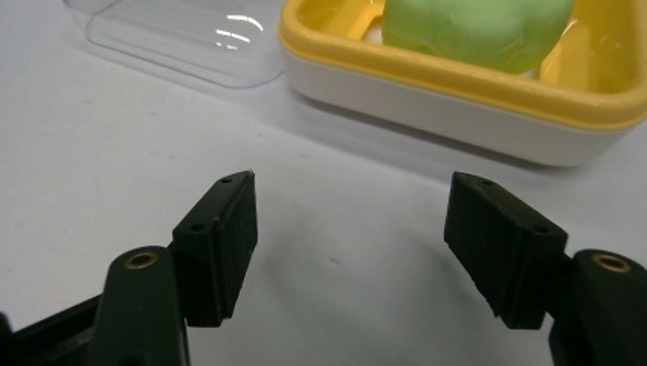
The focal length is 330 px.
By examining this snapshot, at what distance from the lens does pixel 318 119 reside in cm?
14.4

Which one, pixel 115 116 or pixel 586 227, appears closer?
pixel 586 227

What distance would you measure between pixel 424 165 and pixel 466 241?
0.160ft

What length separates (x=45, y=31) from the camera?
0.626 feet

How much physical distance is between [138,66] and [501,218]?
180mm

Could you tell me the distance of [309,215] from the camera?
120mm

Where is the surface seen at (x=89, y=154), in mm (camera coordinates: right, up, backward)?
(-99, 12, -140)

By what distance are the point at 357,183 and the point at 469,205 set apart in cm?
4.8

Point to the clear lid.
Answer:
(183, 37)

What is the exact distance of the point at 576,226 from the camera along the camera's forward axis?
11.3 cm

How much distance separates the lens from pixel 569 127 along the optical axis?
0.100 meters

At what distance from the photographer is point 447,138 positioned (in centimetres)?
13.6

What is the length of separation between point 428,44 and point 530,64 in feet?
0.134

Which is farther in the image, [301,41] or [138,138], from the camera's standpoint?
[138,138]

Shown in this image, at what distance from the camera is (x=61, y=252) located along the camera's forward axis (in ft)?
0.382

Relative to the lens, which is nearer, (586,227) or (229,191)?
(229,191)

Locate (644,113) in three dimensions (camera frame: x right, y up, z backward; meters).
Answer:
(0.096, 0.021, -0.098)

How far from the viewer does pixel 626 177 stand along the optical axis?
123 millimetres

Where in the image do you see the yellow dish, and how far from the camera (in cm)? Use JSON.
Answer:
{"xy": [460, 84], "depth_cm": 10.6}
